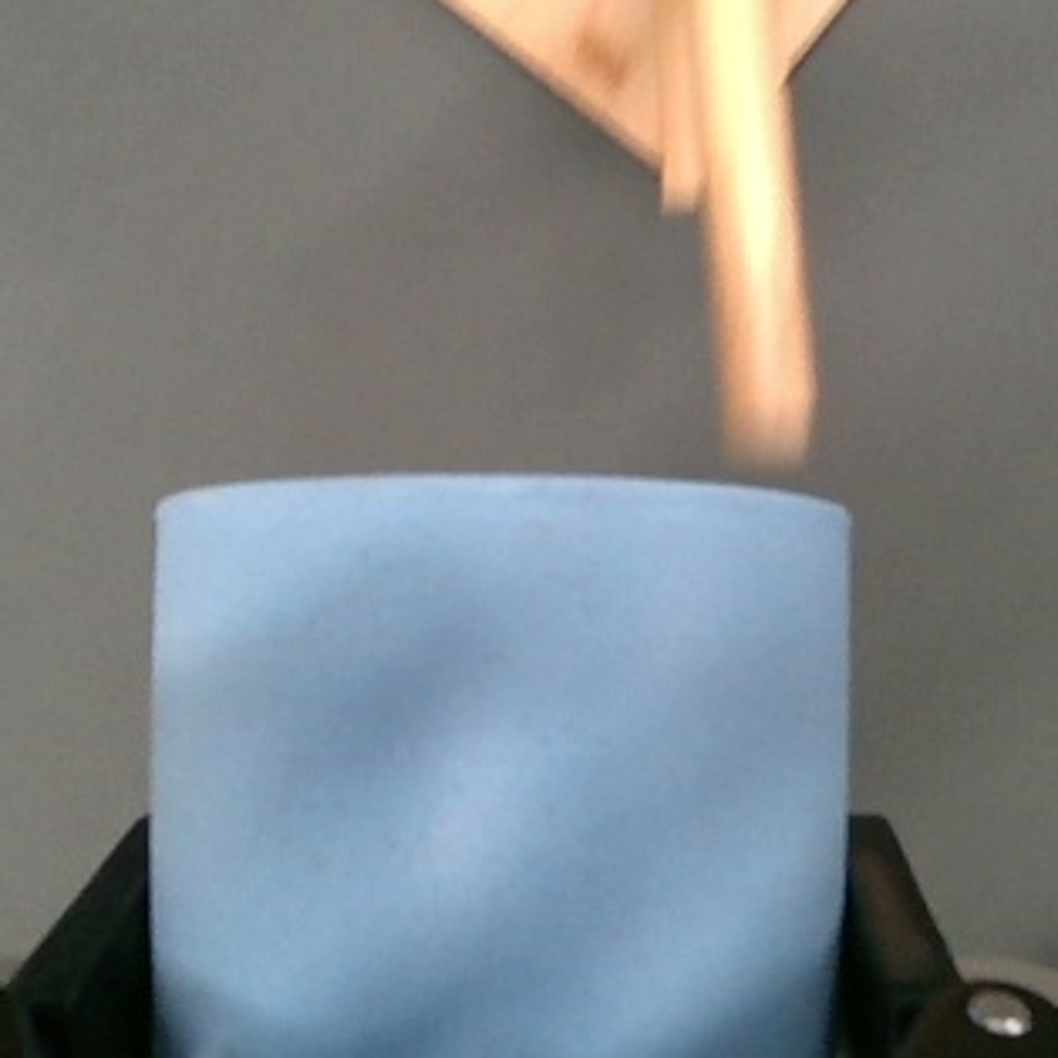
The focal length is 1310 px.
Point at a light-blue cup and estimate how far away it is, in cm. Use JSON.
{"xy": [500, 739], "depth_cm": 10.0}
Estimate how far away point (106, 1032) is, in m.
0.128
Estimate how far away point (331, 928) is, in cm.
10.3
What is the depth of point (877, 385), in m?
0.492
